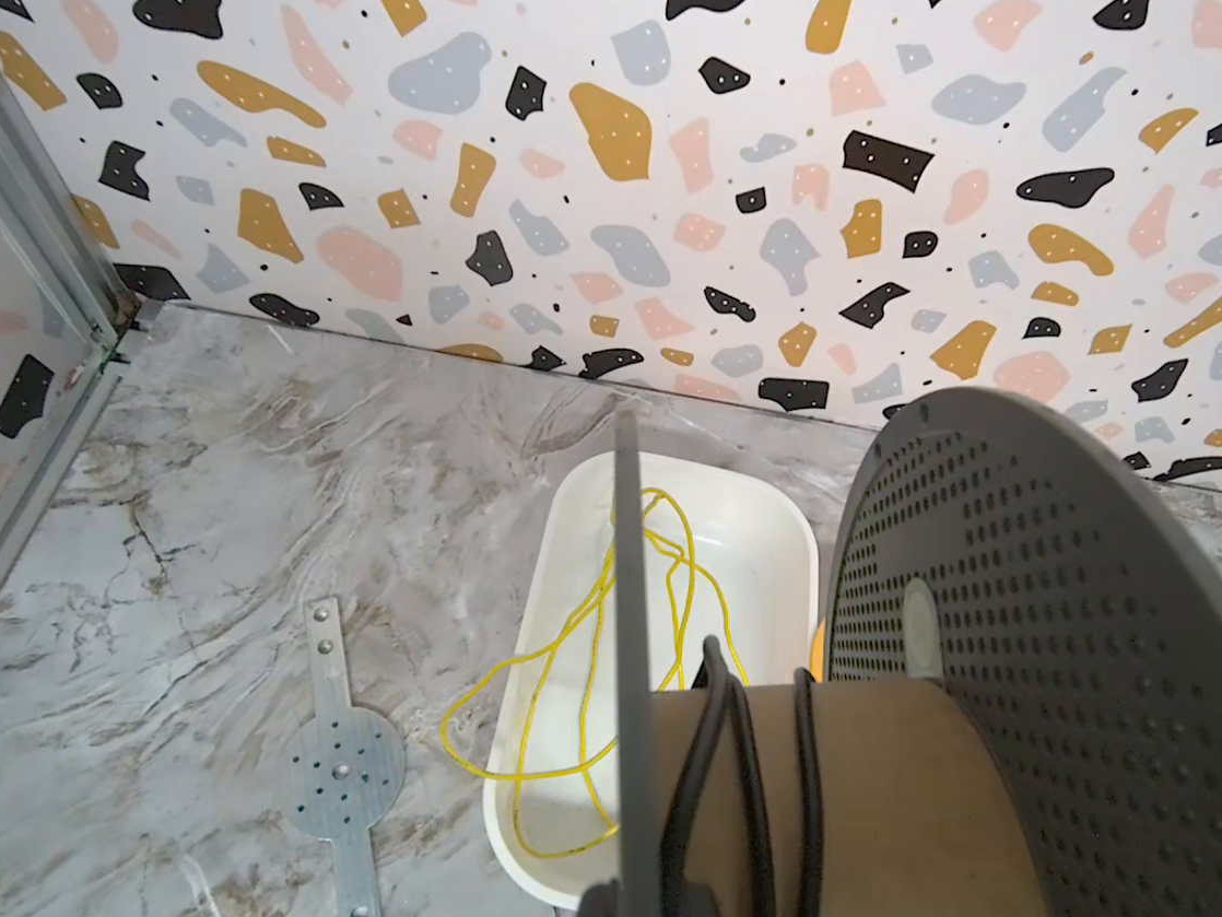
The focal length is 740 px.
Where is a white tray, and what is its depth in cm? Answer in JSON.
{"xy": [754, 542], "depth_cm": 48.9}
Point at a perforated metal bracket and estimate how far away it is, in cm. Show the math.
Location: (347, 747)
Edge pixels: (289, 788), (396, 796)
Span in the image = sqrt((396 - 289)^2 + (796 - 788)^2) = 107 px
Actual span: about 5.7 cm
Depth = focal length * actual span / span in the image = 740 * 5.7 / 107 = 39.4 cm
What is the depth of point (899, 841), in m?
0.12
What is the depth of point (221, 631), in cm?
43.6
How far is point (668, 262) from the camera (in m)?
0.50
